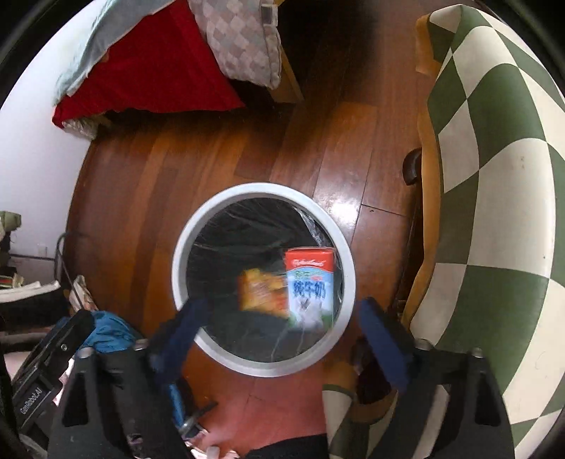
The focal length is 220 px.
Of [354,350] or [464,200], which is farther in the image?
[354,350]

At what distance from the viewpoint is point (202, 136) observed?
662 mm

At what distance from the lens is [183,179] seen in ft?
2.18

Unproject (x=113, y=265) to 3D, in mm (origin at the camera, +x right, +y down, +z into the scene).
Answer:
(-753, 114, 762)

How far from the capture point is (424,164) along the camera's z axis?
0.22 m

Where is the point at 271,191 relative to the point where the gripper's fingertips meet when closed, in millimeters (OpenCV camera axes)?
(-12, -94, 122)

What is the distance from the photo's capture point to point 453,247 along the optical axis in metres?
0.14

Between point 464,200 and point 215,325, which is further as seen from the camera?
point 215,325

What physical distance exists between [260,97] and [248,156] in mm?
220

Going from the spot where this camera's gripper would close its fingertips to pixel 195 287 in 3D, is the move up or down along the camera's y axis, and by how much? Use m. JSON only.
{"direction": "down", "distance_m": 0.035}

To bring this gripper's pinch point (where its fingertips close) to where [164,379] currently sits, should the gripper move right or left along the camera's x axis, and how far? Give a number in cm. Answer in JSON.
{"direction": "left", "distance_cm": 4.7}

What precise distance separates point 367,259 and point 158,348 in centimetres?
46.5

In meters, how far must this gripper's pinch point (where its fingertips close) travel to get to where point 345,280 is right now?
0.11

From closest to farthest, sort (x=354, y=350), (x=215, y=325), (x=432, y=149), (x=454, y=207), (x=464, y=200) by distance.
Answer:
(x=464, y=200)
(x=454, y=207)
(x=432, y=149)
(x=215, y=325)
(x=354, y=350)

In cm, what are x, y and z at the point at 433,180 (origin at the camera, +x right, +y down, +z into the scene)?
(17.8, -7.0, 20.5)

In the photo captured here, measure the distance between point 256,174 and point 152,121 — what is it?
0.70m

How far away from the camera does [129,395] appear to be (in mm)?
46

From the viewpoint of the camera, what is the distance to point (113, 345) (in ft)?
1.64

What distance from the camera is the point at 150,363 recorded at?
0.205 feet

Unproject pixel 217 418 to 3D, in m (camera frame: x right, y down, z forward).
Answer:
(-0.218, 0.606, 0.535)

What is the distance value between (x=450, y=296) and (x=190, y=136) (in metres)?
0.83

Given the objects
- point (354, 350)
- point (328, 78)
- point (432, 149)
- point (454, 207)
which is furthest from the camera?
point (328, 78)

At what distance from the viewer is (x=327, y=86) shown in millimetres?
538

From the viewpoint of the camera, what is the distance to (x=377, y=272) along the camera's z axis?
17.93 inches

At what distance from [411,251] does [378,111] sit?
0.39 meters

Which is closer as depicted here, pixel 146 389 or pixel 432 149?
pixel 146 389

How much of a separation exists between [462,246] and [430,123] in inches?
6.76
